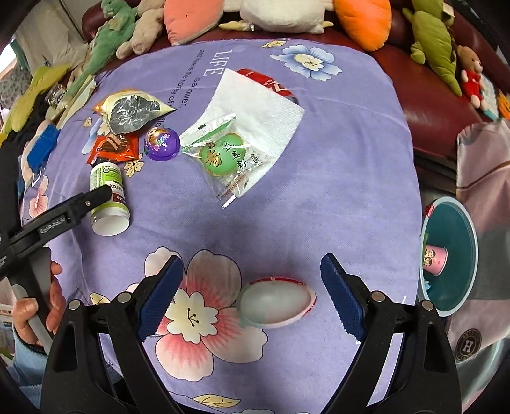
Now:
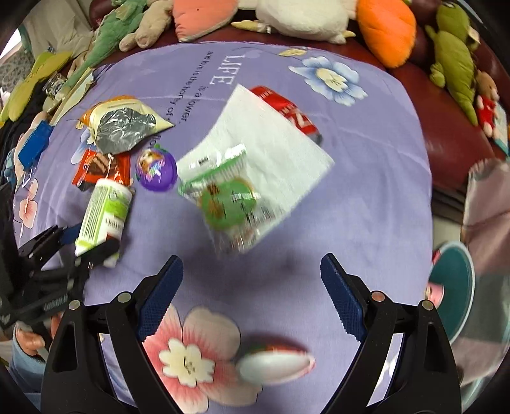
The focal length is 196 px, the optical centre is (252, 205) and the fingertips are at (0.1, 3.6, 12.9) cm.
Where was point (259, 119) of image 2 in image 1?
[244, 91]
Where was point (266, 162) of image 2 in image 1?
[252, 123]
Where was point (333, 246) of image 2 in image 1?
[319, 189]
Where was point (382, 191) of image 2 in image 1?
[359, 142]
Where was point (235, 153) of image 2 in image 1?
[227, 119]
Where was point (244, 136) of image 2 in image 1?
[233, 106]
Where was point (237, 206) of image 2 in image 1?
[230, 154]
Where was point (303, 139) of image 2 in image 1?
[281, 99]
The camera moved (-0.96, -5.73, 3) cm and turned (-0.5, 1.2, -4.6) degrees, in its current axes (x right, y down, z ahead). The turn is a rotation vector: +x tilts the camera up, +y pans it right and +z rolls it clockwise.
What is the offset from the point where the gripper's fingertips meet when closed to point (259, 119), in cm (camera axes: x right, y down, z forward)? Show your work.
Match in image 1: (244, 91)
Lens distortion: too large to triangulate
Depth ≈ 17.4 cm
Right of the camera ≈ 0.8 cm
Down from the camera ≈ -8.2 cm
From the fingertips = (right, down, depth) - fingertips = (0.8, -8.2, 17.4) - (0.1, 3.6, 12.9) = (0.7, -11.8, 4.5) cm
Between the fingers? no
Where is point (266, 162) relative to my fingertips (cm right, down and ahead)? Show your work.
Match in image 1: (252, 123)
Lens distortion: too large to triangulate
Depth ≈ 18.5 cm
Right of the camera = (x - centre x) × depth / focal length = (266 - 252) × 18.5 / 196 = 1.3 cm
Down from the camera = (y - centre y) × depth / focal length = (162 - 205) × 18.5 / 196 = -4.1 cm
From the fingertips = (right, down, depth) - fingertips = (1.3, -4.1, 18.5) - (0.1, 3.6, 12.9) = (1.2, -7.7, 5.6) cm
Between the fingers? no
